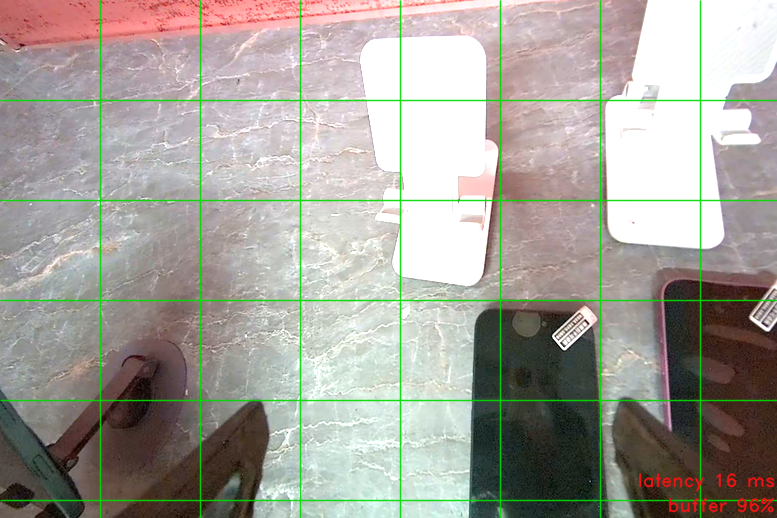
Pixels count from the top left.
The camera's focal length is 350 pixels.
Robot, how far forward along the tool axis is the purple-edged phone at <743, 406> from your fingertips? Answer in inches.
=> 2.4 inches
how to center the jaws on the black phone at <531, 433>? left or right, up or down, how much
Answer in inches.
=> 2.2 inches to the right, 4.1 inches down
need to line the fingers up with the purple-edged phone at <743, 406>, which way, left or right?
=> Right
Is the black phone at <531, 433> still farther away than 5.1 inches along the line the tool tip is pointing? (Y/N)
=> N
